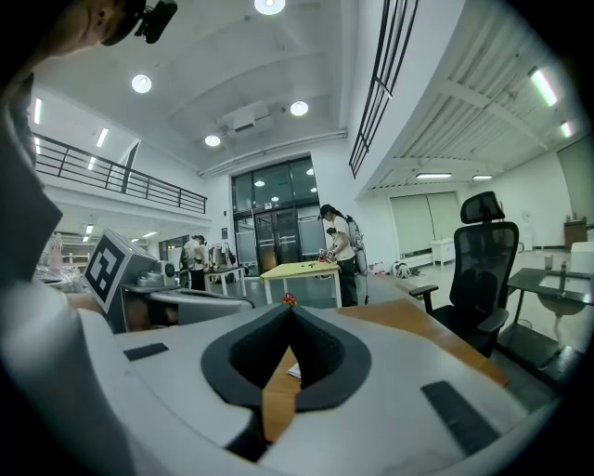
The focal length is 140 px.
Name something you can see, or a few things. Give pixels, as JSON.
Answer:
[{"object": "white pack", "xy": [293, 373]}]

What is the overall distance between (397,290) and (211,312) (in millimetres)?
3189

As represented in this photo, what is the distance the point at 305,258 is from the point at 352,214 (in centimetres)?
214.6

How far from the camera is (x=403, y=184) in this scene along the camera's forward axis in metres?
3.788

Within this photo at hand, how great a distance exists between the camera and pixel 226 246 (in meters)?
4.988

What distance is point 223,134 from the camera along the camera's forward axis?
3994mm

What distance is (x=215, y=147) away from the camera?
14.760ft

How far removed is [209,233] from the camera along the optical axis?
17.430ft

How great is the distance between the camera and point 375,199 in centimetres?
411.8

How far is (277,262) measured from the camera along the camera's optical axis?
505.2 centimetres

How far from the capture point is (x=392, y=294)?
2202 millimetres

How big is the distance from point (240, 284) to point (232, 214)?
276.8 centimetres

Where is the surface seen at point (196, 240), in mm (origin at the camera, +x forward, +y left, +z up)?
(2569, 2010, -78)

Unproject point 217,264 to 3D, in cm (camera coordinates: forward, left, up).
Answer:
(477.1, 280.2, -102.9)

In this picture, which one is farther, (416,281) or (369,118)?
(416,281)

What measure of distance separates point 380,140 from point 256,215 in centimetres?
452.8

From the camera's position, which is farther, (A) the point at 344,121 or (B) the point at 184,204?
(B) the point at 184,204

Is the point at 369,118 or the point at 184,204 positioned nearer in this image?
the point at 369,118
